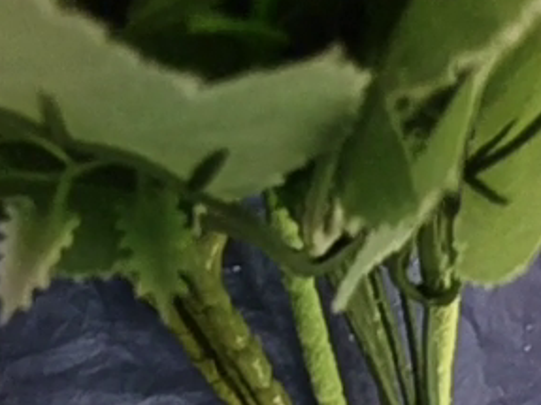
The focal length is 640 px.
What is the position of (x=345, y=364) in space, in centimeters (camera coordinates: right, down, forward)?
(1.8, 3.9, 14.9)

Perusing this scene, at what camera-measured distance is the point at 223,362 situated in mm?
120

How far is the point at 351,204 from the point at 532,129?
0.024 metres

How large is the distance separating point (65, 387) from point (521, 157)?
9.4 centimetres

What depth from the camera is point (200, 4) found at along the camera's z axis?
4.6 cm

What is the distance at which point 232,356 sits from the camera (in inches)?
4.68

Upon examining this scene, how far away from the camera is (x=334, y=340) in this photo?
0.147m

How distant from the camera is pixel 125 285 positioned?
4.98 inches

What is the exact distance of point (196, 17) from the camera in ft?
0.152

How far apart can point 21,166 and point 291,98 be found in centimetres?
2.6

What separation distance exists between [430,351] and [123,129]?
10.8cm

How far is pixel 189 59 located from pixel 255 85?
0.45 inches

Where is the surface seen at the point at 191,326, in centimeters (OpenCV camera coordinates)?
(-1.5, 2.3, 11.7)

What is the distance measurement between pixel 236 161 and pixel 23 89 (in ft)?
0.064

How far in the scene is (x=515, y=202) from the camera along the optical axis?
0.066m

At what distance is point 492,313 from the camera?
19.3 cm

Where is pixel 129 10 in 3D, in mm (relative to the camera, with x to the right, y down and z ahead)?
(-11, -15, 46)

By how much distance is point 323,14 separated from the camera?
48 mm
